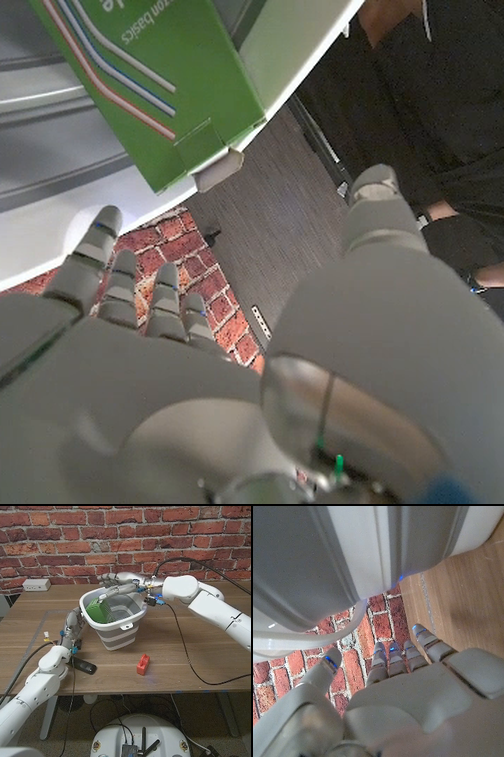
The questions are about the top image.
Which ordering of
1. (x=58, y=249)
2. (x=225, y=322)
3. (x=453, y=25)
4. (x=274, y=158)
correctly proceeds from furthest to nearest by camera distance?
(x=274, y=158), (x=225, y=322), (x=453, y=25), (x=58, y=249)

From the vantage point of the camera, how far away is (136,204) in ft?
0.74

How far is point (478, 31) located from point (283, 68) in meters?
0.75

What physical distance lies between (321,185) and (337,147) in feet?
0.79

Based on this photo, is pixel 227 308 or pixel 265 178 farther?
pixel 265 178

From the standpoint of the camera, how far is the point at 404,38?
0.79 meters

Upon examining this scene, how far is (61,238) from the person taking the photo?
19.2 cm

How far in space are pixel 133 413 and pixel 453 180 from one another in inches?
38.89

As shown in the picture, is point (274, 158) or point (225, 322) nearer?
point (225, 322)

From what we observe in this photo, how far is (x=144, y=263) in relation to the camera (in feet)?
2.52

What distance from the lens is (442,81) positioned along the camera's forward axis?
2.548ft

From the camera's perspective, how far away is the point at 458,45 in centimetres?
72.7

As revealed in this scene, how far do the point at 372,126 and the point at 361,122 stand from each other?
0.05m

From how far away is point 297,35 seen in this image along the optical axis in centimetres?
16.5

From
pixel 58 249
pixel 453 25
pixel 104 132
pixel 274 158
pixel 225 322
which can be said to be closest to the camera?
pixel 58 249

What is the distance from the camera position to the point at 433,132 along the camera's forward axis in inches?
32.90

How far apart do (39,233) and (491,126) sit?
2.950 feet

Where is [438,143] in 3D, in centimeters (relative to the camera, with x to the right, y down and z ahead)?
(46.4, -25.1, 84.7)

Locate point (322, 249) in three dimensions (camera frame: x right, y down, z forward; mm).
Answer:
(396, -9, 1845)

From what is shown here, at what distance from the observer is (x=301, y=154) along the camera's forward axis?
5.413 ft

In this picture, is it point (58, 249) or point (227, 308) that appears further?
point (227, 308)

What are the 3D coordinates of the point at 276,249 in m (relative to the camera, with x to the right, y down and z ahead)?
(0.138, -0.010, 1.901)

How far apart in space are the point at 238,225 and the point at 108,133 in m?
1.67
